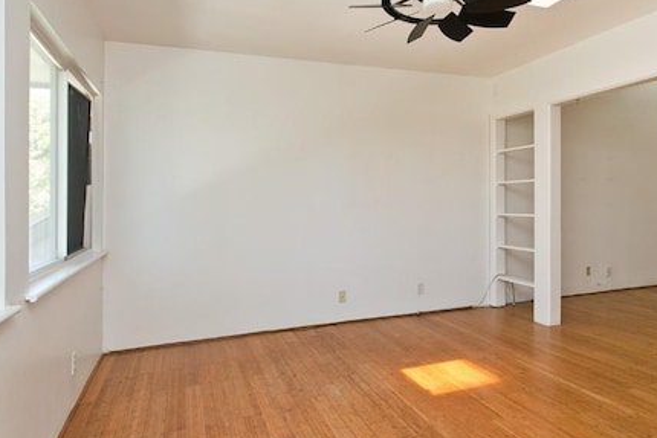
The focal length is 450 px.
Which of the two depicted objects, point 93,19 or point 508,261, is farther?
point 508,261

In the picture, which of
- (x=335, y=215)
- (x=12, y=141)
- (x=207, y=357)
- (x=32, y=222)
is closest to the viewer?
(x=12, y=141)

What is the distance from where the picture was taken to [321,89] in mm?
4573

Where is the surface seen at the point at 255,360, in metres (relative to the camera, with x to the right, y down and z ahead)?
(-0.56, 1.13, 3.74)

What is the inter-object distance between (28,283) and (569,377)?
3.28 m

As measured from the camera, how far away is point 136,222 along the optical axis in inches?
164

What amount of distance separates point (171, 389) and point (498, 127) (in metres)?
4.20

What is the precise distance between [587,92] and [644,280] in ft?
11.4

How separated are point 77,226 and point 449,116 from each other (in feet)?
12.2

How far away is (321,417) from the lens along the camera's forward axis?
2.74 meters

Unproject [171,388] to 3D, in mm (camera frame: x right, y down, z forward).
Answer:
(-1051, 1157, 3297)

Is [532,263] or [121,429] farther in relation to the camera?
[532,263]

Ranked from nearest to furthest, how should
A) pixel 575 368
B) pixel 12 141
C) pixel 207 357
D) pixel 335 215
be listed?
1. pixel 12 141
2. pixel 575 368
3. pixel 207 357
4. pixel 335 215

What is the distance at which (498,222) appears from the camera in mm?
5095

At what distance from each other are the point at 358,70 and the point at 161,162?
2142 millimetres

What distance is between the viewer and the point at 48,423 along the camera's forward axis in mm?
2489

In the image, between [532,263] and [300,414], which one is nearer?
[300,414]

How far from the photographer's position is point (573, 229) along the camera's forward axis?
5.36 meters

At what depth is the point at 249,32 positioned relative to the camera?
3.77 meters

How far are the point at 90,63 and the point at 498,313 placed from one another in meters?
4.47

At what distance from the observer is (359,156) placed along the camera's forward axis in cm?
471

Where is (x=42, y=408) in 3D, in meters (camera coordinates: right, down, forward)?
(-1.36, 0.90, 2.39)

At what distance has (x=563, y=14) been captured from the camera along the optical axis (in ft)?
10.4
